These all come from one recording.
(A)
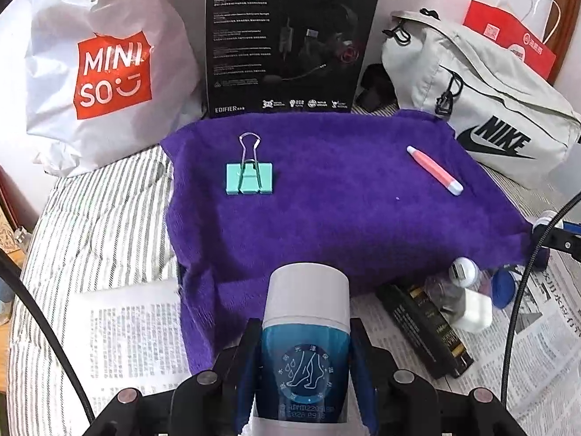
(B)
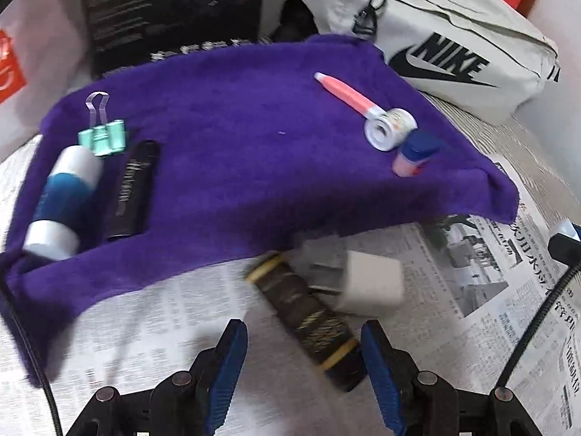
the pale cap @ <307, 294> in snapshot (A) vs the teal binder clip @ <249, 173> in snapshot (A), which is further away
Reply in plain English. The more distant is the teal binder clip.
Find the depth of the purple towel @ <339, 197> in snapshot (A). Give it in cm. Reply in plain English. Maybe 24.9 centimeters.
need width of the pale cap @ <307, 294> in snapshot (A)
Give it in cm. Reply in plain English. 3.3 centimeters or so.
